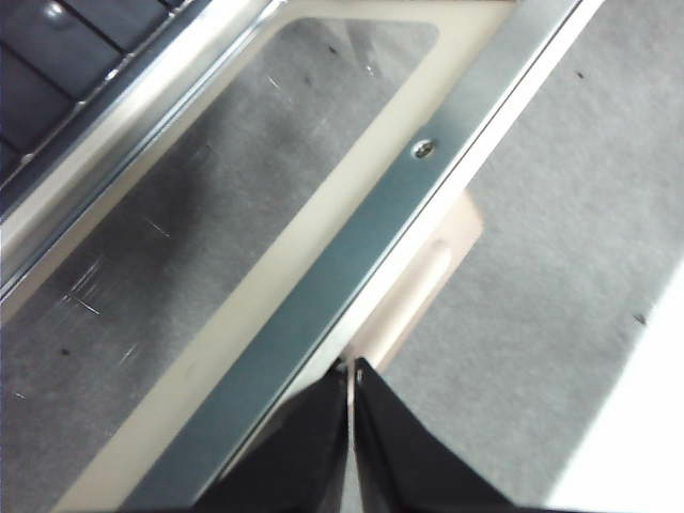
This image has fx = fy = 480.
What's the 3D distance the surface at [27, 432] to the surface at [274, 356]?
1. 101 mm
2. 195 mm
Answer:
2.
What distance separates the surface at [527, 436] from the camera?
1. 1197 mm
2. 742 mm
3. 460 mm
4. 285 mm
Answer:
4.
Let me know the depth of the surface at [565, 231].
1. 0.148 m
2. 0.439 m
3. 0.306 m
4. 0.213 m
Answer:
3.
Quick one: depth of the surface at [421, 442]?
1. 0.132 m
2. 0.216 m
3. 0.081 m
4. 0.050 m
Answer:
3.
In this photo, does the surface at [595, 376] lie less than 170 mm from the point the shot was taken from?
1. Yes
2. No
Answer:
2.
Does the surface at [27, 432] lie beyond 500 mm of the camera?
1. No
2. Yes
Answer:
1.
